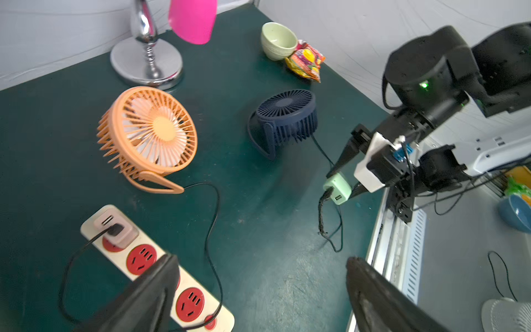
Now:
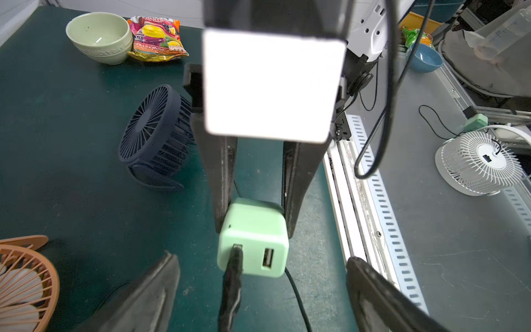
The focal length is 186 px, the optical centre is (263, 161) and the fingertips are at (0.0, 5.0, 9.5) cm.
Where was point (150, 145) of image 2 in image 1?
[285, 118]
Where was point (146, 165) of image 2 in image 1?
[273, 128]
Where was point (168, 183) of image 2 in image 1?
[268, 149]
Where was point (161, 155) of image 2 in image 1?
[281, 129]
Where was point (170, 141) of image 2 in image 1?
[290, 126]
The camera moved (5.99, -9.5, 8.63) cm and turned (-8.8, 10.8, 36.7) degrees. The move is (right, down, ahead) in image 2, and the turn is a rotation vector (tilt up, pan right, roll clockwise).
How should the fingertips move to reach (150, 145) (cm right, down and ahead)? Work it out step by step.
In image 1: (285, 118)
Lens distortion: small
Without the rotation = (285, 118) rotated by (8.8, -10.8, -36.7) degrees = (211, 94)
Shift in x = 211 - 150 = 61 px
Pixels from centre = 211 - 263 = -52 px
Depth = (focal length · move right - pixels from centre · move ahead) / shift = (186 · 5.99 - (-52) · 8.63) / 61 = (1114.14 - (-448.76)) / 61 = 1562.9 / 61 = 25.6 cm
Right of the camera ≈ -15.5 cm
Down from the camera ≈ -2.0 cm
Offset = (right, down, depth) - fingertips = (-15.5, -2.0, 25.6) - (0.0, 5.0, 9.5) = (-15.5, -7.0, 16.1) cm
Between the fingers? no
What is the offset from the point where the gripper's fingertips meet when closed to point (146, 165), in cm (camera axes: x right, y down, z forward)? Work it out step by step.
In image 1: (273, 128)
Lens distortion: small
Without the rotation = (273, 128) rotated by (8.8, -10.8, -36.7) degrees = (207, 110)
Shift in x = 207 - 146 = 61 px
Pixels from centre = 207 - 263 = -56 px
Depth = (focal length · move right - pixels from centre · move ahead) / shift = (186 · 5.99 - (-56) · 8.63) / 61 = (1114.14 - (-483.28)) / 61 = 1597.42 / 61 = 26.2 cm
Right of the camera = (x - centre x) · depth / focal length = (146 - 263) · 26.2 / 186 = -16.5 cm
Down from the camera = (y - centre y) · depth / focal length = (165 - 161) · 26.2 / 186 = 0.6 cm
Offset = (right, down, depth) - fingertips = (-16.5, 0.6, 26.2) - (0.0, 5.0, 9.5) = (-16.5, -4.4, 16.7) cm
Between the fingers? no
